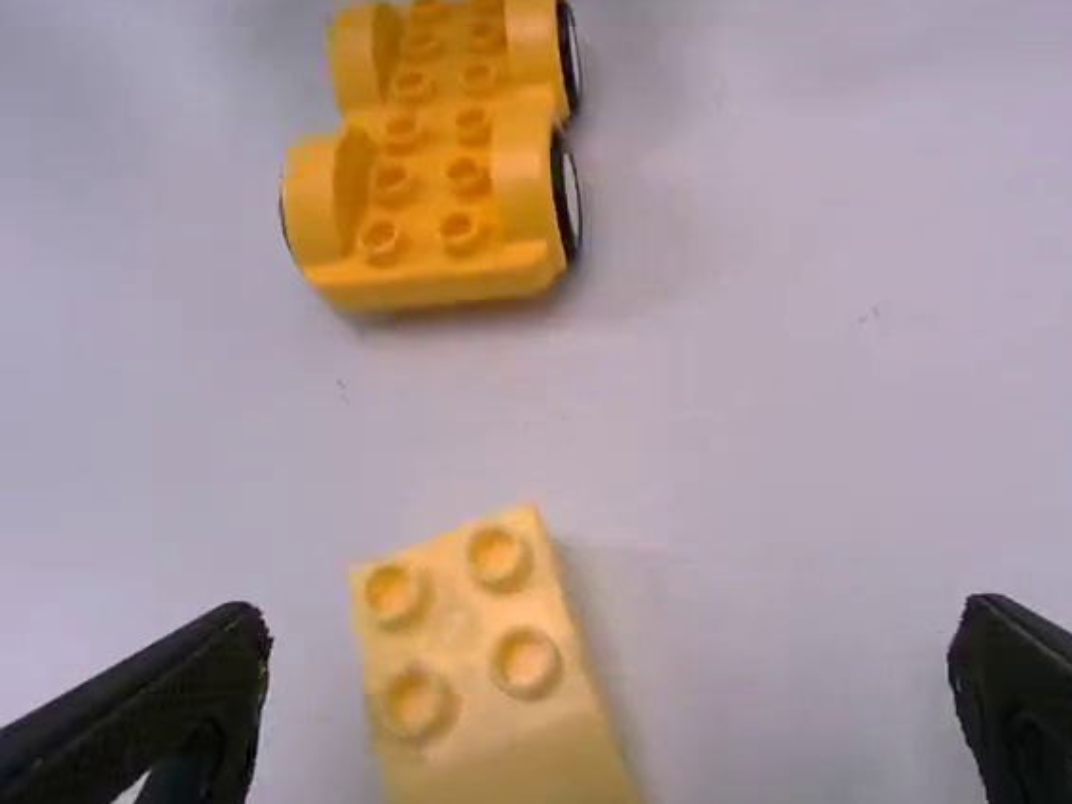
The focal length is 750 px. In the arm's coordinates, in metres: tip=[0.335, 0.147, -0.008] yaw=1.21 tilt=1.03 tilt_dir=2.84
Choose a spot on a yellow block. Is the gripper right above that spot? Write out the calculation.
Yellow block: at (498, 713)
Going straight down, the gripper lands at: (636, 687)
Gap right in the picture: about -0.018 m
Gap up in the picture: about -0.007 m
Picture right, in the arm's axes = (cos(yaw), sin(yaw)) = (cos(1.21), sin(1.21)) = (0.353, 0.936)
Picture up, in the arm's axes = (-sin(yaw), cos(yaw)) = (-0.936, 0.353)
Move = gap right * picture right + gap up * picture up = -0.018 * (0.353, 0.936) + (-0.007) * (-0.936, 0.353) = (0.000, -0.019) m
Target = tip + move = (0.335, 0.147) + (0.000, -0.019) = (0.335, 0.128) m
Distance to move = sqrt(0.000^2 + (-0.019)^2) = 0.019 m
Lined up (within 0.02 m)? 0.019 < 0.02, so yes
